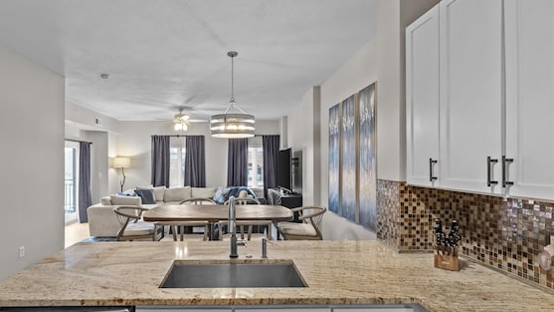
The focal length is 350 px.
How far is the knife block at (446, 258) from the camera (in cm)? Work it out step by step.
Endpoints: (433, 261), (459, 261)
Actual size ≈ 12.8 cm
Apparent size = 459 - 433 = 26 px
Distance from the camera = focal length × actual size / apparent size = 350 × 12.8 / 26 = 172.3 cm
